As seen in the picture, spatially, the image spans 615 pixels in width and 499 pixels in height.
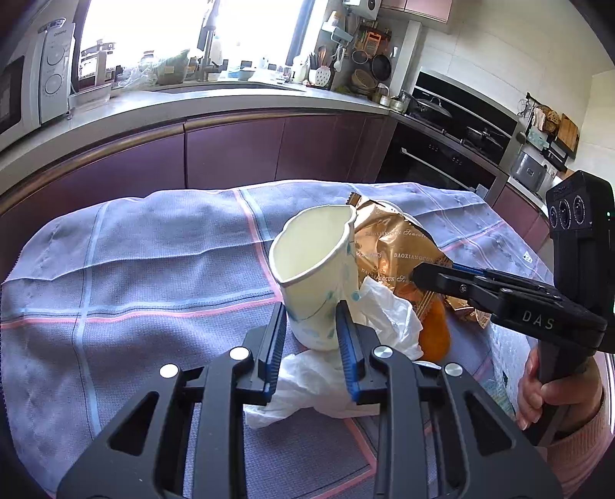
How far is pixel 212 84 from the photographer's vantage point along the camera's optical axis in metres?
0.783

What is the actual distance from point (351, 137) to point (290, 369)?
123.5 centimetres

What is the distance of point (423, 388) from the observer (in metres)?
0.063

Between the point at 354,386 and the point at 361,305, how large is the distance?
7.9 cm

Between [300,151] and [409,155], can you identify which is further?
[409,155]

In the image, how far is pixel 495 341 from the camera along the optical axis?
174 millimetres

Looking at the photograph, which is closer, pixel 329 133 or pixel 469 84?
pixel 329 133

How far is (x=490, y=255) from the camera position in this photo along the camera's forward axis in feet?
1.088

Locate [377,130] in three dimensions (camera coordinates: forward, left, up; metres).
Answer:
(1.378, -0.444, 0.775)

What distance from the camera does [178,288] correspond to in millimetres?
164

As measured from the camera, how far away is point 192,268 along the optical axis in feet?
0.593

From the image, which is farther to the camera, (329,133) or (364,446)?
(329,133)

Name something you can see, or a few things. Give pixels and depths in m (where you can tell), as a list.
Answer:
- table run purple cabinets [231, 150]: 0.561 m
- checked tablecloth [135, 269]: 0.155 m
- wrapper [396, 246]: 0.177 m
- dented white paper cup [308, 261]

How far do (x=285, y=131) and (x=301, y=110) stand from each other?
0.343ft

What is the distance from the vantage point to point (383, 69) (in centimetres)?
155.2

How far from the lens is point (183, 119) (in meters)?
0.400

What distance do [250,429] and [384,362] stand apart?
0.098m

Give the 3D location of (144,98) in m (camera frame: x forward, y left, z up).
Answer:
(0.375, 0.398, 0.358)
